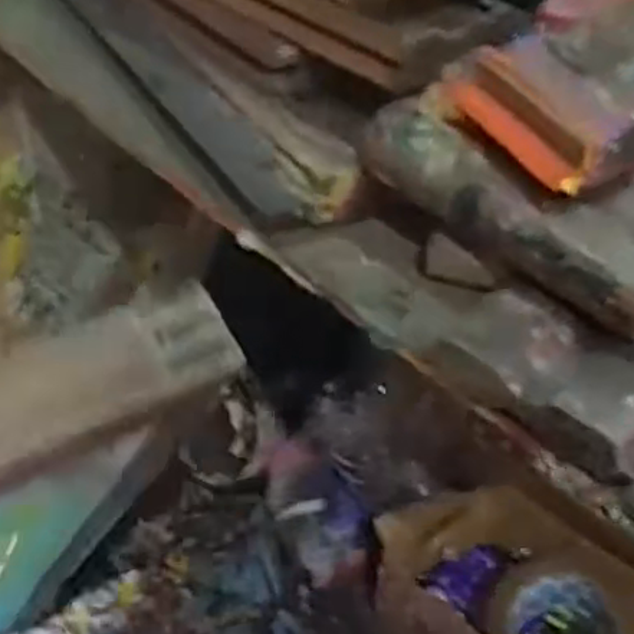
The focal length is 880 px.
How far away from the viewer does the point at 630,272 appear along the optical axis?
33.9 centimetres

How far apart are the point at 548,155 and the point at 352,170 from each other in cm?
9.1

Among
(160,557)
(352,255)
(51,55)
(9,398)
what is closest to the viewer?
(9,398)

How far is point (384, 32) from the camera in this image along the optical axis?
44.2cm

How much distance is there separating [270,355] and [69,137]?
0.885ft

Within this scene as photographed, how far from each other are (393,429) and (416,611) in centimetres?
16.5

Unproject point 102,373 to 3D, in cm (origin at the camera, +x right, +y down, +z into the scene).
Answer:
(-6.9, 1.8, 27.9)

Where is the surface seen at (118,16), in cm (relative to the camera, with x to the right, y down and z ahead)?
(-12.1, -18.0, 55.6)

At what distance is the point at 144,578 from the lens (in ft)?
2.544

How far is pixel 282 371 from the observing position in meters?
0.835

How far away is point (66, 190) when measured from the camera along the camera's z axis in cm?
72.7

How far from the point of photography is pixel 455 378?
35.9 centimetres

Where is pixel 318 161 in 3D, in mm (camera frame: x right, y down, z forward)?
(0, -71, 426)

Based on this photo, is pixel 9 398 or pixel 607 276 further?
pixel 607 276

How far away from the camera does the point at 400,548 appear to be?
27.40 inches

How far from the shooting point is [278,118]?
46.4 cm

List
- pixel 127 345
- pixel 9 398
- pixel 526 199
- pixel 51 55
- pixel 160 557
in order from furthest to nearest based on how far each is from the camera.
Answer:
pixel 160 557 > pixel 51 55 > pixel 526 199 > pixel 127 345 > pixel 9 398

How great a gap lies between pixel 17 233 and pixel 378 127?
404 millimetres

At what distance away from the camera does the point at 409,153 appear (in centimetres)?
39.4

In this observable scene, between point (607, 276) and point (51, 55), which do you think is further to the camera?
point (51, 55)

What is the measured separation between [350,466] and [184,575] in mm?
179

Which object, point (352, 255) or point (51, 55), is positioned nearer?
point (352, 255)

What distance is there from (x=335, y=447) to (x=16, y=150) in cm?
36.0
